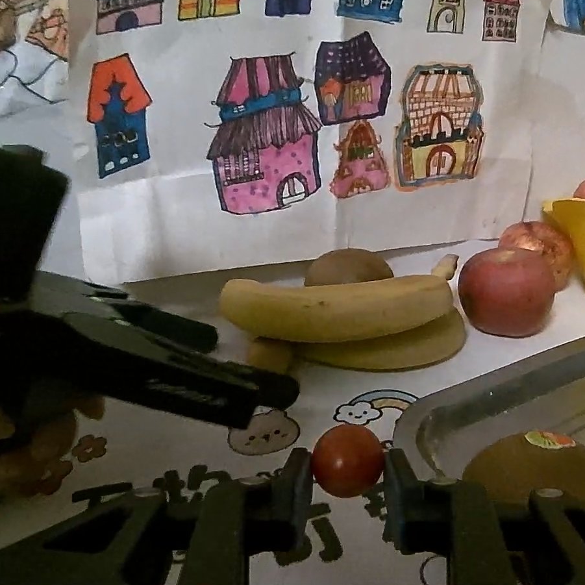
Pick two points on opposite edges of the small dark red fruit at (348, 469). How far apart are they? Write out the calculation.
True span ≈ 1.9 cm
Edges: (348, 424), (348, 497)
Span in pixels = 497 - 424 = 73 px
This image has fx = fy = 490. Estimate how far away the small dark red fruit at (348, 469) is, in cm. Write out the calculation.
Distance = focal length * true span / span in pixels = 490 * 1.9 / 73 = 12.8 cm
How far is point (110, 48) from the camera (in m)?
0.237
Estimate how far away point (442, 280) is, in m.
0.282
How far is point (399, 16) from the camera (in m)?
0.293
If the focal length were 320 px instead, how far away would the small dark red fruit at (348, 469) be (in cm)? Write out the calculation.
Distance = focal length * true span / span in pixels = 320 * 1.9 / 73 = 8.3 cm
